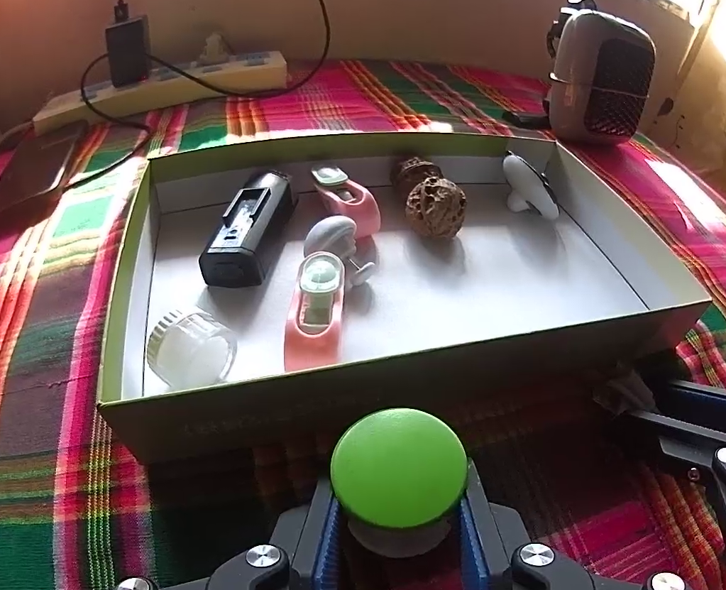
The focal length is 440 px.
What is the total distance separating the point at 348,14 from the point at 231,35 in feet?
0.46

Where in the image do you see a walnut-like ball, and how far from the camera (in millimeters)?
(433,209), 199 millimeters

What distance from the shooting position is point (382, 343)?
166 mm

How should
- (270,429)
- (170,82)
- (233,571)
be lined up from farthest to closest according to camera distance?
(170,82)
(270,429)
(233,571)

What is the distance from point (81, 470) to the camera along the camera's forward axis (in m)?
0.12

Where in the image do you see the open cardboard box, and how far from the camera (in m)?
[326, 407], 0.126 m

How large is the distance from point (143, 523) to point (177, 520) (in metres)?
0.01

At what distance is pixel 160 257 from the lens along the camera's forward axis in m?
0.19

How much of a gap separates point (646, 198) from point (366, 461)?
1.096ft

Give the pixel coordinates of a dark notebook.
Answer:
(28, 177)

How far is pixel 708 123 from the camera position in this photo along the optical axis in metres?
0.55

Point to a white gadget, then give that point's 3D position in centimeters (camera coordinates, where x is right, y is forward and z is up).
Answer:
(529, 187), at (8.8, 22.1, 6.1)

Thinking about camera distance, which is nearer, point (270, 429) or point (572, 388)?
point (270, 429)

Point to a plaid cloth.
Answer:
(7, 446)

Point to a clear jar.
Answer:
[193,347]

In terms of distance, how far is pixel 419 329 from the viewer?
0.17 m

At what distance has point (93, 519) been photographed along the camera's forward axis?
0.11m

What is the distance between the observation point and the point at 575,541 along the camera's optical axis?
11.2cm

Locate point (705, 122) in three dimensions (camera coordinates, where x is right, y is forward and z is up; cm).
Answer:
(58.9, 55.7, 33.8)

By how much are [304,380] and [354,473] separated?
2.8 centimetres

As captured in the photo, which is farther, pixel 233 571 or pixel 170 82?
pixel 170 82

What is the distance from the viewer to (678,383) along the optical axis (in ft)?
0.46

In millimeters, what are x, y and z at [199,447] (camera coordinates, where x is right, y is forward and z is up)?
(-52, 124, -46)
